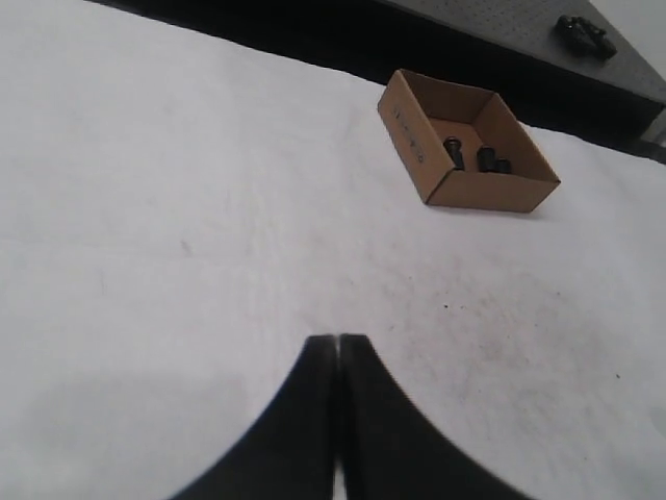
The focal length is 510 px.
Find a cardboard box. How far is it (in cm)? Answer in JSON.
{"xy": [427, 122], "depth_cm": 50.1}
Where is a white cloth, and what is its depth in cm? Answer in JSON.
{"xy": [211, 207], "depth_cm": 39.0}
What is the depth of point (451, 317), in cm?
41.7
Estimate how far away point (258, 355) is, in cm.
32.6
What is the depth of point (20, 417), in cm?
25.3
